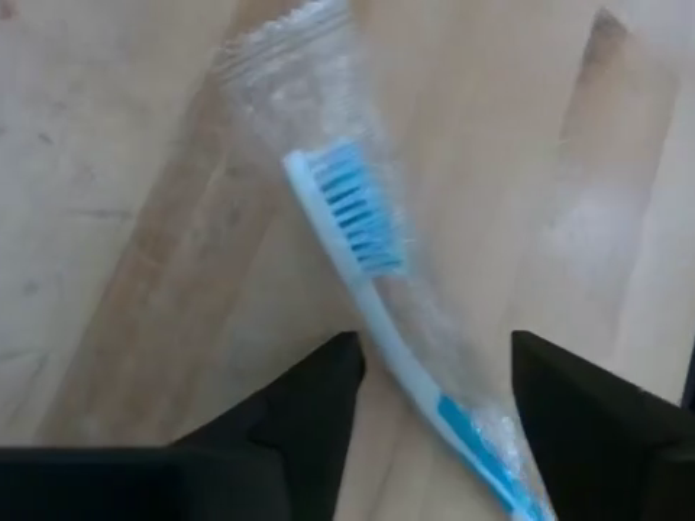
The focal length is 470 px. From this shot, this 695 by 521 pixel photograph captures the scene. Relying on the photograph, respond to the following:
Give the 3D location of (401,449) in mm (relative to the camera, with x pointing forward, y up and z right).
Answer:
(116, -47, 14)

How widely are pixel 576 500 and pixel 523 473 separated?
58 millimetres

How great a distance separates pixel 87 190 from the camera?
0.091 metres

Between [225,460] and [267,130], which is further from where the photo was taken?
[267,130]

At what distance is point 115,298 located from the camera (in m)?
0.093

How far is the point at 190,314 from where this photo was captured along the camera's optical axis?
9.7 centimetres

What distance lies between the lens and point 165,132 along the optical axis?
0.095 m

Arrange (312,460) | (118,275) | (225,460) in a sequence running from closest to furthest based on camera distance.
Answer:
(225,460) → (312,460) → (118,275)

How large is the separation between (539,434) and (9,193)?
0.106 metres

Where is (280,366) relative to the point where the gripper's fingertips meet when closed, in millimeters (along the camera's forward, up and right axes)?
(-5, -3, -33)

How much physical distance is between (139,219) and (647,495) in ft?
0.310

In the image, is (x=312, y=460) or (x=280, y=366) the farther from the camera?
(x=280, y=366)

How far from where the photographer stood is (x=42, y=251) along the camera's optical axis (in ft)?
0.291

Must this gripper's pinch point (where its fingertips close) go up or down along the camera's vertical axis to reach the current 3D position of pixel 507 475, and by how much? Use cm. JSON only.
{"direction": "down", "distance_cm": 3.8}

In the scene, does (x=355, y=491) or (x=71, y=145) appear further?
(x=355, y=491)

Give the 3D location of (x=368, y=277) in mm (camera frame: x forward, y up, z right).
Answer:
(108, -4, 5)

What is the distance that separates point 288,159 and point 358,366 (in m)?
0.047

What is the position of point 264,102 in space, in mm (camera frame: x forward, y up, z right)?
(101, 33, -17)

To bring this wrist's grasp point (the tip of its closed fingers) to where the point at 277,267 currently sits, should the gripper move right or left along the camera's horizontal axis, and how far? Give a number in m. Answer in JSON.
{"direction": "left", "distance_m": 0.034}

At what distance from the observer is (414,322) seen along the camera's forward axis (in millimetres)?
115

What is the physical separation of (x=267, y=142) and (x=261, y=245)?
0.022 metres

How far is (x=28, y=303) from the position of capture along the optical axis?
88mm

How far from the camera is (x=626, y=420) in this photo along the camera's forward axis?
6.1 cm

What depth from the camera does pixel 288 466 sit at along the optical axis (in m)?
0.061

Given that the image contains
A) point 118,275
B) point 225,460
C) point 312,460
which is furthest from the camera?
point 118,275

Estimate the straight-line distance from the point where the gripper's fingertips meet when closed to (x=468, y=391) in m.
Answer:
0.024
